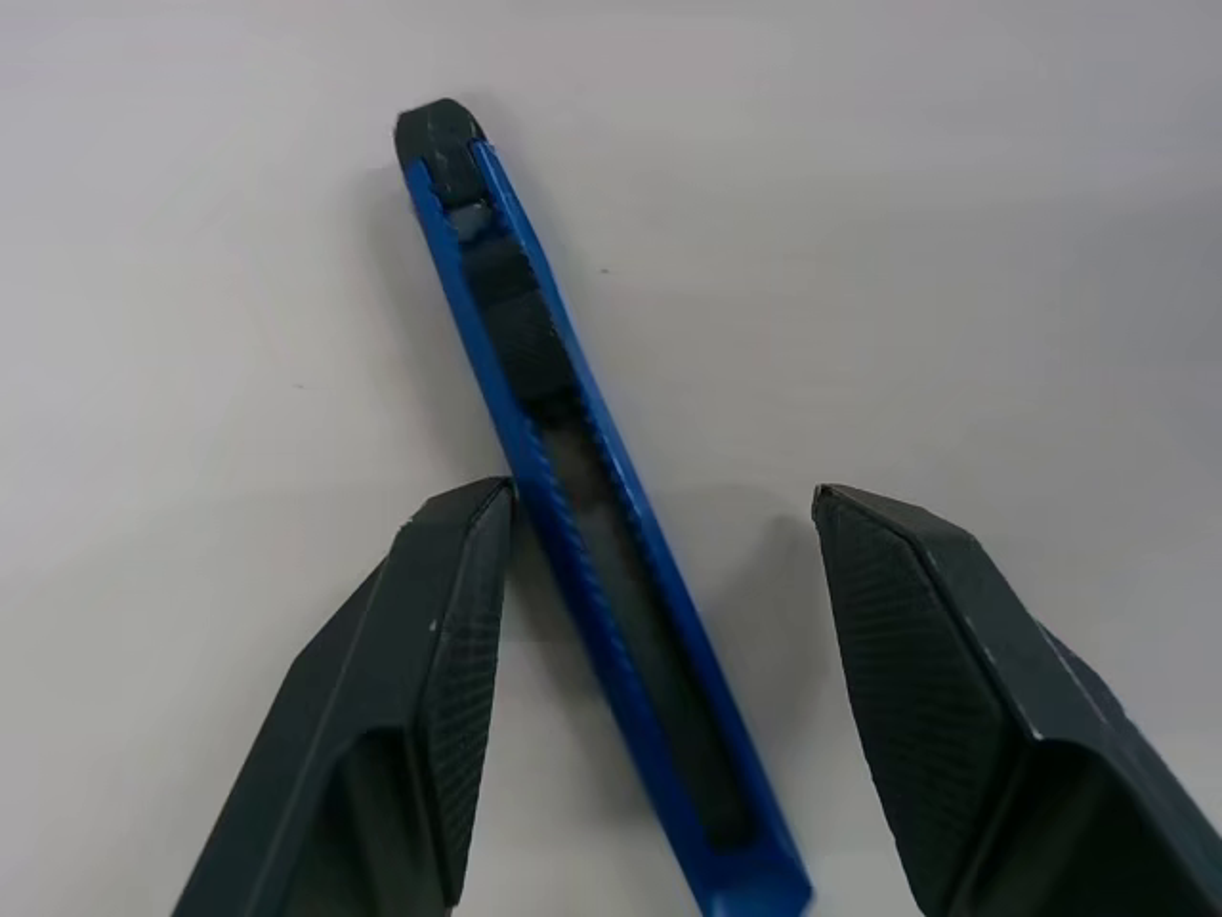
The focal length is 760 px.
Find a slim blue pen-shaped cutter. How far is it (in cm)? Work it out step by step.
Pixel: (579, 486)
Edges: (540, 539), (644, 495)
Span in the image = √((644 - 540)² + (539 - 495)²) = 113 px
Actual span ≈ 1.5 cm
Depth = focal length · actual span / span in the image = 760 · 1.5 / 113 = 10.1 cm
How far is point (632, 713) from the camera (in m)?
0.093
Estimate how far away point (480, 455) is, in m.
0.107
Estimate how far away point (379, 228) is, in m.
0.117
